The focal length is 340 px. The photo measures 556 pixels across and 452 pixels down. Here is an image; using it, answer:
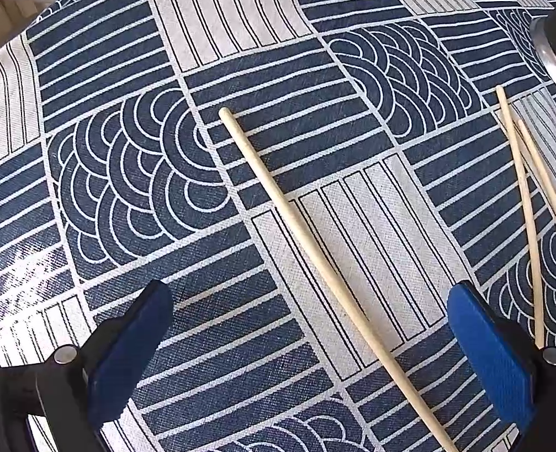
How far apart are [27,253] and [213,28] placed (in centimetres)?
13.9

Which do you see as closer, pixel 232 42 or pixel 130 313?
pixel 130 313

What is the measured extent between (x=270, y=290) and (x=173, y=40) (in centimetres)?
12.8

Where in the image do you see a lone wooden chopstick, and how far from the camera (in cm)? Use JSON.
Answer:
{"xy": [337, 282], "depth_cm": 12.7}

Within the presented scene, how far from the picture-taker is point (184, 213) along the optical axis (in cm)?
13.0

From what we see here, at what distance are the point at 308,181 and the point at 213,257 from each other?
49 mm

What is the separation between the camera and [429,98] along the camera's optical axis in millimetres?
155

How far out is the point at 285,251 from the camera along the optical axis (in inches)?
5.14

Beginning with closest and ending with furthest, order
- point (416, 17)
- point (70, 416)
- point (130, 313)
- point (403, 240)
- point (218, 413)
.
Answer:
point (70, 416) < point (130, 313) < point (218, 413) < point (403, 240) < point (416, 17)

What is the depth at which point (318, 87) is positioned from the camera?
0.488ft

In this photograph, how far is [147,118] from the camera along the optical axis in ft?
0.453

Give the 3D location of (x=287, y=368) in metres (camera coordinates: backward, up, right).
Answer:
(-0.119, -0.053, 0.003)

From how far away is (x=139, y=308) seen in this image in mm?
92

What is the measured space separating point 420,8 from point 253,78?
0.424 ft

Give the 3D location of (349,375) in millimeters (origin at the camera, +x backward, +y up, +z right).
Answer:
(-121, -58, 26)

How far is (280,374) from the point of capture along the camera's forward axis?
0.388 feet

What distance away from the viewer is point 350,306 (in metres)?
0.125

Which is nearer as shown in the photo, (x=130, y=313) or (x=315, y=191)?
(x=130, y=313)
